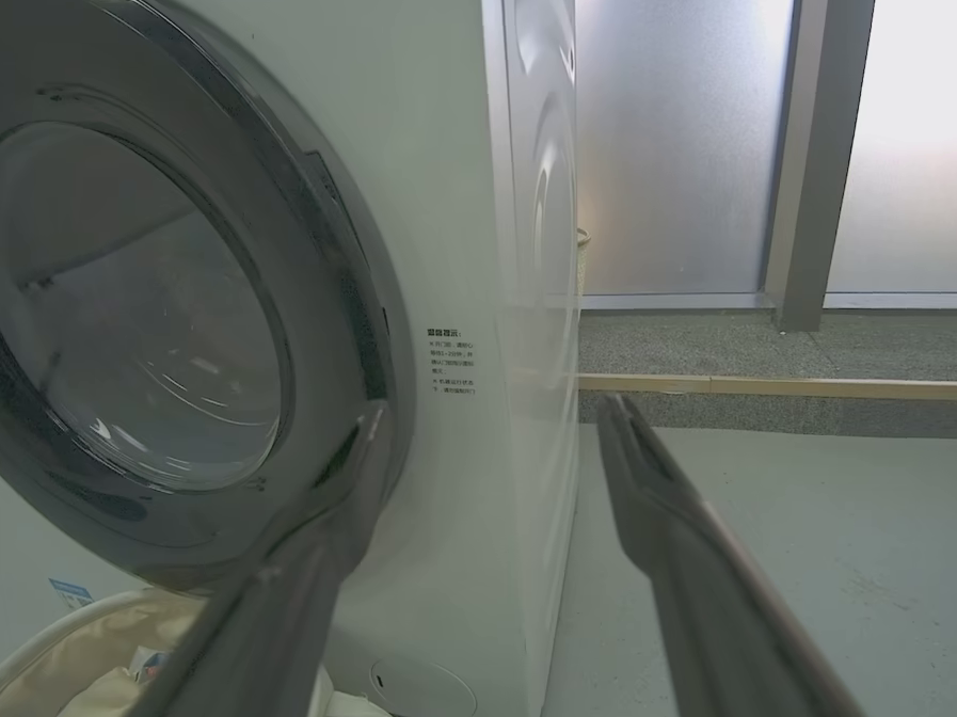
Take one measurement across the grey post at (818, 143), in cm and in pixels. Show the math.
Physical size ≈ 13.1 cm
Edges: (782, 139), (852, 147)
Size in pixels = √((852 − 782)² + (147 − 139)²) = 70 px
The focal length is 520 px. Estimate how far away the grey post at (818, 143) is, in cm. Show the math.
Distance from the camera = focal length × physical size ÷ size in pixels = 520 × 13.1 ÷ 70 = 97.3 cm
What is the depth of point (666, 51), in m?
1.08
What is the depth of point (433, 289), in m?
0.32
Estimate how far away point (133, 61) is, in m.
0.27
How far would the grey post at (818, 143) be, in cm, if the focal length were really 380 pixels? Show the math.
Distance from the camera = focal length × physical size ÷ size in pixels = 380 × 13.1 ÷ 70 = 71.1 cm
